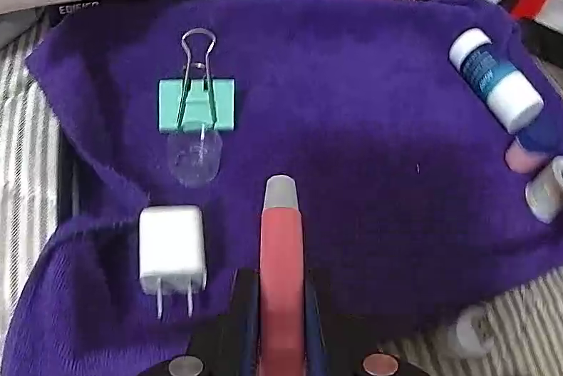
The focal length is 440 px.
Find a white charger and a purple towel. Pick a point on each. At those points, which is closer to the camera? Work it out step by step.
White charger: at (172, 252), depth ≈ 17.0 cm
Purple towel: at (418, 223), depth ≈ 22.9 cm
Depths: 17.0 < 22.9
Closer to the camera: white charger
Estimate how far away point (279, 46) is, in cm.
28.3
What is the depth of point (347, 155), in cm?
24.7
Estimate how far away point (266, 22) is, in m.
0.275
